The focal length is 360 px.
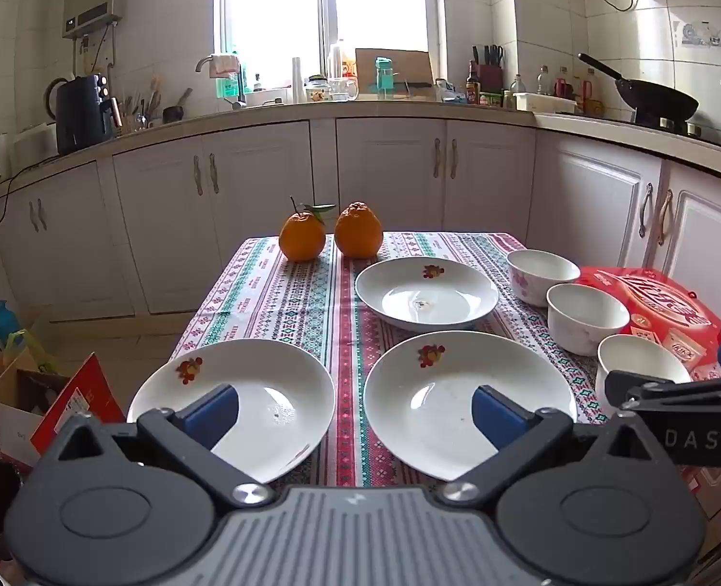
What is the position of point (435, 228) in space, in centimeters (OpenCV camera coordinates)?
(27.9, -24.0, 130.9)

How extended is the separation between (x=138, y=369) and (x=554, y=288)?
1.381m

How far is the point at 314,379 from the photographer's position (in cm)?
30.7

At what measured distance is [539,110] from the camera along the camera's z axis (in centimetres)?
111.9

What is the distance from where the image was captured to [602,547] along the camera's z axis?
0.037 meters

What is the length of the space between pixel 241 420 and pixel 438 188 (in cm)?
113.6

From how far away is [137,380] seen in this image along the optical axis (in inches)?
44.36

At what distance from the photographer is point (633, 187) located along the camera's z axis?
28.31 inches

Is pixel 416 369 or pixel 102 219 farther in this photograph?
pixel 102 219

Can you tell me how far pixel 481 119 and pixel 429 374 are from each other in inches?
42.65

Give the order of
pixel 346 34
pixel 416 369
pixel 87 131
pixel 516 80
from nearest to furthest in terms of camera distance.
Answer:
pixel 416 369
pixel 87 131
pixel 516 80
pixel 346 34

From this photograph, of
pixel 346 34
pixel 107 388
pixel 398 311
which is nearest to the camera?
pixel 398 311

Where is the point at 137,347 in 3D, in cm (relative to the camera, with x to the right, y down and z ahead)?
(-94.0, 22.4, 129.5)

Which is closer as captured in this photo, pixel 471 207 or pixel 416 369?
pixel 416 369

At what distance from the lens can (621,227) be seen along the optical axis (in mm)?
796

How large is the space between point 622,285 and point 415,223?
0.848 meters

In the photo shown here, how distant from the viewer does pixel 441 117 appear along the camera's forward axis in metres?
1.090

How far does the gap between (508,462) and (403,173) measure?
1.228 m

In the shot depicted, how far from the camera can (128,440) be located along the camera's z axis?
0.076m

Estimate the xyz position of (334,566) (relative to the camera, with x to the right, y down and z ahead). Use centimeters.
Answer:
(-0.4, 4.0, 4.2)

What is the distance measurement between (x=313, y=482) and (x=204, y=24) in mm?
1848

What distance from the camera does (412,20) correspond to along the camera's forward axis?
140.6cm

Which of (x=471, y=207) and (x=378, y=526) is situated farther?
(x=471, y=207)
